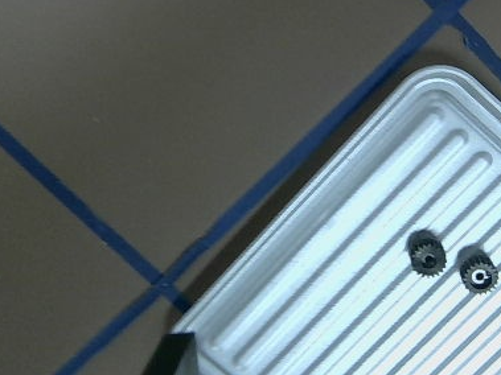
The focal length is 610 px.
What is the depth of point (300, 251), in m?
0.38
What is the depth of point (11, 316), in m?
0.39
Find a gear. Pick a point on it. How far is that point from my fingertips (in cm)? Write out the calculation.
Where the fingertips would meet: at (378, 345), depth ≈ 16.0 cm
Gear: at (479, 273), depth ≈ 37.4 cm
Ahead = object depth - fingertip depth = 37.4 - 16.0 = 21.4 cm
Right of the fingertips ≈ 7.7 cm
Down from the fingertips ≈ 3.3 cm
Straight-line distance = √(ahead² + right² + down²) = √(21.4² + 7.7² + 3.3²) = 23.0 cm
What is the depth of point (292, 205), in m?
0.37
